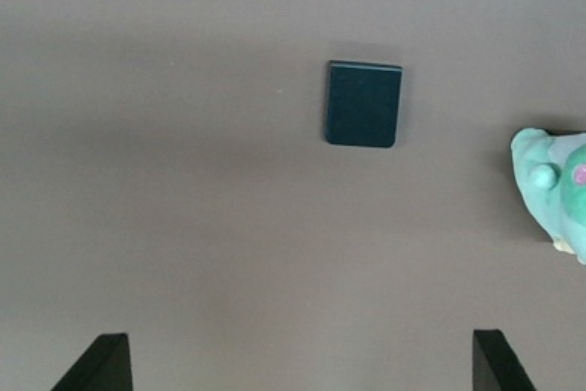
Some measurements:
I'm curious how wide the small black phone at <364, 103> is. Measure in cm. 7.3 centimetres
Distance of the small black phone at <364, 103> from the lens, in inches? 22.9 inches
